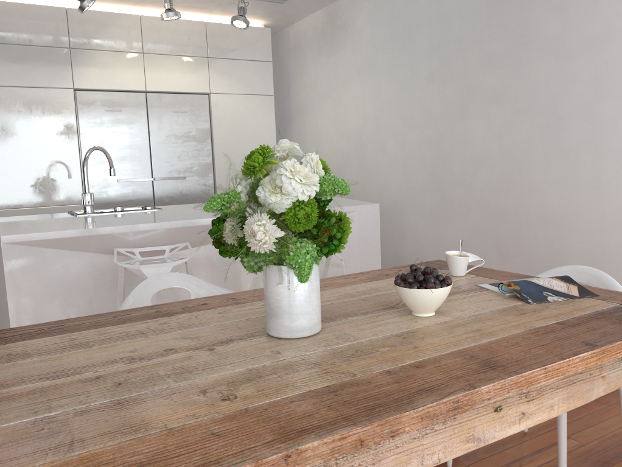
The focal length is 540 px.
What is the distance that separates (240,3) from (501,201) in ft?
9.04

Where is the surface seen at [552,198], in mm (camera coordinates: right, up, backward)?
(1316, 189, -2943)

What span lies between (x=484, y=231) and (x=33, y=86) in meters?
3.48

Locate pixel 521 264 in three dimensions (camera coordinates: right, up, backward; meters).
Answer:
(1.23, -0.18, -3.16)

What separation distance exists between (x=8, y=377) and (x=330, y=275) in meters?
2.42

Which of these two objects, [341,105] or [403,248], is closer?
[403,248]

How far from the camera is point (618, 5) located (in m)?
2.54

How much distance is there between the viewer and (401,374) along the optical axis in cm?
98

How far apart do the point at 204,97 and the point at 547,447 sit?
388 cm

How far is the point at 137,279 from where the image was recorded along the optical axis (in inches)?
112

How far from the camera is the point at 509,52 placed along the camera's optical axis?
10.2 feet

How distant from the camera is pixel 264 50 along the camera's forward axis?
505 centimetres

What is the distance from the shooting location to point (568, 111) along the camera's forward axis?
2813 millimetres

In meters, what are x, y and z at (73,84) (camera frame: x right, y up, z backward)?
(-1.89, 1.18, -4.29)

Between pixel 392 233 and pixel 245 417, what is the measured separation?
344 cm

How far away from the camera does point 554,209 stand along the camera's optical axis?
9.64 ft

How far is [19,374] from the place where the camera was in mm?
1059

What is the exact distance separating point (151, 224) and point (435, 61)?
7.07 feet

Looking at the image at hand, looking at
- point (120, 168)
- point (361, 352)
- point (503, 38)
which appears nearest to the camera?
point (361, 352)

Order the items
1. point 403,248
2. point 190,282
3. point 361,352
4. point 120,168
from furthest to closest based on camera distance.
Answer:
point 120,168 > point 403,248 > point 190,282 > point 361,352

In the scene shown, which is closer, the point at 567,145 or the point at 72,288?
the point at 72,288

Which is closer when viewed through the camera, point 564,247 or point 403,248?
point 564,247

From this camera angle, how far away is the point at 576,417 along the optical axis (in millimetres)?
2327
